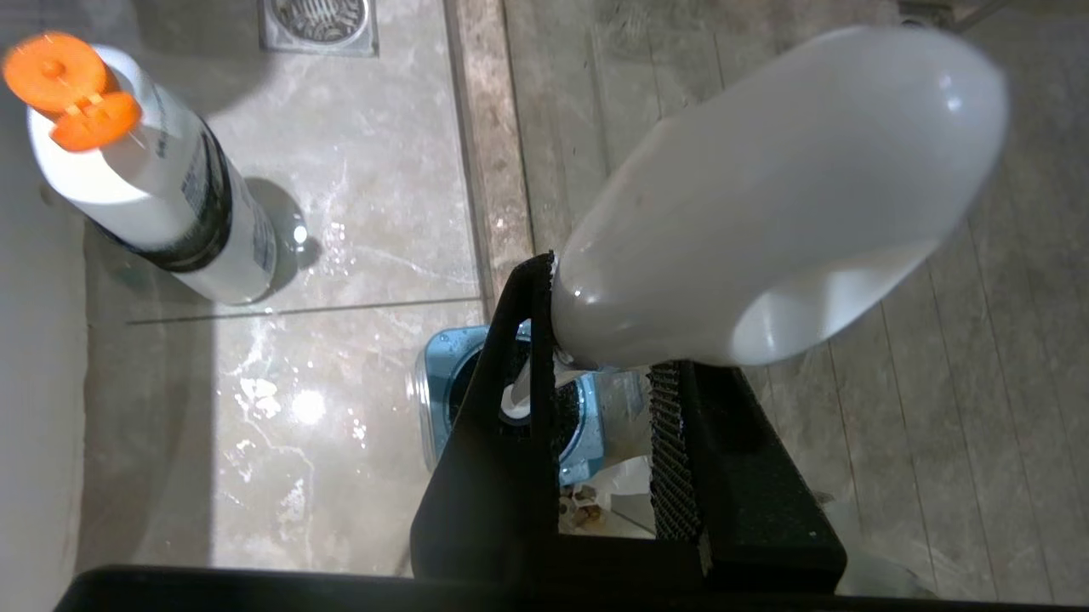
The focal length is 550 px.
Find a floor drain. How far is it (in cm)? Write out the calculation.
Location: (317, 24)
Edge pixels: (259, 28), (376, 28)
Apparent span = 376 − 259 = 117 px
Physical span ≈ 10.1 cm
Depth = focal length × physical span ÷ apparent span = 550 × 10.1 ÷ 117 = 47.5 cm
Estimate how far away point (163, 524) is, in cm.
41.1
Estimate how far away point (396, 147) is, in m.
0.500
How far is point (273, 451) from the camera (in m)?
0.438
